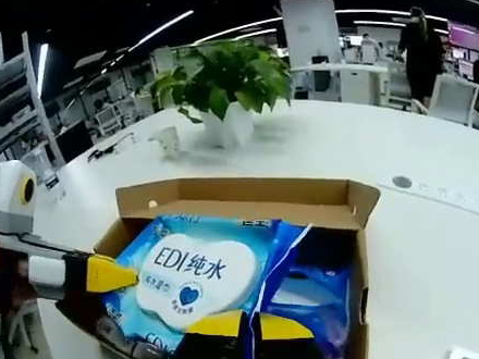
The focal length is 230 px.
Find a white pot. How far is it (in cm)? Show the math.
Position in the image: (231, 132)
Edge pixels: (206, 132), (252, 119)
Size in pixels = sqrt((252 - 206)^2 + (132 - 119)^2) = 48 px
Real size: about 13.5 cm
Depth = focal length * real size / size in pixels = 230 * 13.5 / 48 = 64.7 cm
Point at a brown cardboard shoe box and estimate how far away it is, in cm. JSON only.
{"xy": [322, 202], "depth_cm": 33.7}
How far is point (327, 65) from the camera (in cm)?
283.3
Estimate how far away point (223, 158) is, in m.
0.58
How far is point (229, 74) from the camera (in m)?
0.47
